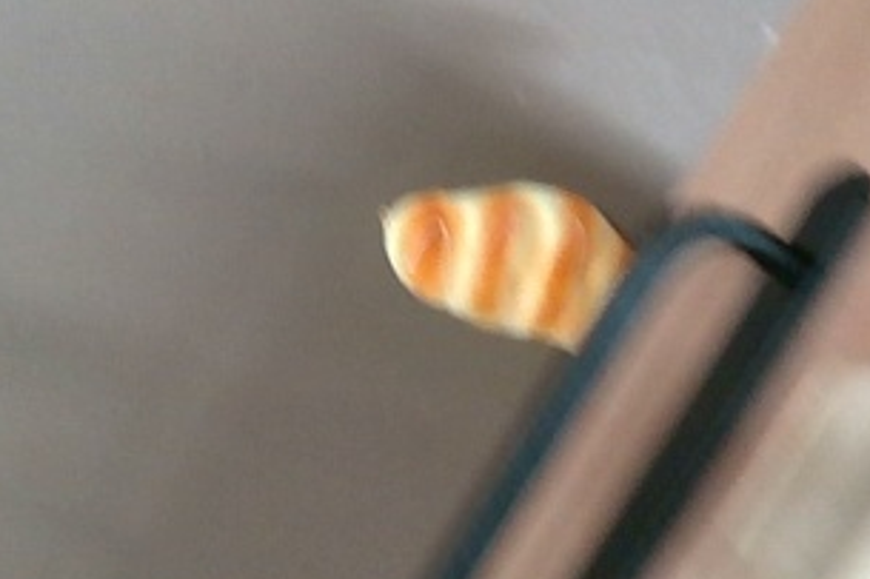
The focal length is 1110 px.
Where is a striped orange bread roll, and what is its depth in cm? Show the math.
Position in the image: (517, 258)
Opposite edges: (484, 325), (520, 184)
Span in the image = sqrt((520 - 484)**2 + (325 - 184)**2) = 146 px
Actual span ~ 6.1 cm
Depth = focal length * actual span / span in the image = 1110 * 6.1 / 146 = 46.4 cm
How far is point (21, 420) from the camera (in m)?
0.477
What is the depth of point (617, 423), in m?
0.254
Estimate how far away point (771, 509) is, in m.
0.202
